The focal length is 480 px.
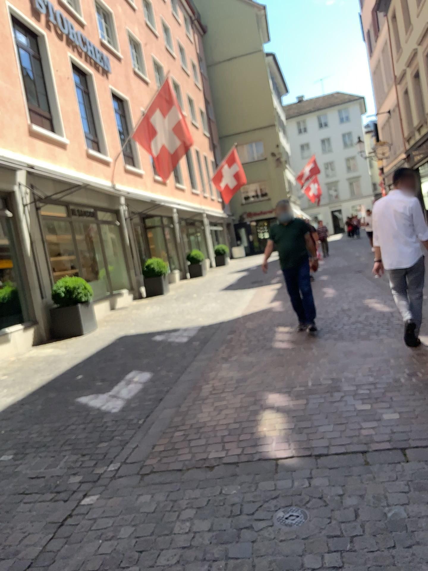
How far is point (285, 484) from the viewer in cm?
251

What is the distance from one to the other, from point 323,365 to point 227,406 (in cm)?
107

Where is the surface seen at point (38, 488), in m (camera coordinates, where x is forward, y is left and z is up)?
(3.00, 1.10, -1.27)

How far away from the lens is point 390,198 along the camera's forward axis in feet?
14.9

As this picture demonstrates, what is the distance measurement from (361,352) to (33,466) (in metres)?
3.00

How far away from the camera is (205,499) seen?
2.50 metres

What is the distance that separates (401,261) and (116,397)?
2.97 meters

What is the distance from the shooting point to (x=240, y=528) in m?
2.19

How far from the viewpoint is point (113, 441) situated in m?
3.53

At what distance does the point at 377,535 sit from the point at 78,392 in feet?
12.0

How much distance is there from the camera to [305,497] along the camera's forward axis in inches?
92.6

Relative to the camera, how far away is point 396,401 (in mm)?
3336

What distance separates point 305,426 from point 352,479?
754 millimetres

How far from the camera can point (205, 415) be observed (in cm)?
376

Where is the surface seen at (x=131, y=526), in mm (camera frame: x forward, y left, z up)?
(2385, 411, -1197)

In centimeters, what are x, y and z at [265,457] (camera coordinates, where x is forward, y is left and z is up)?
(287, -30, -103)

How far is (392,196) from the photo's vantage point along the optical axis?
177 inches
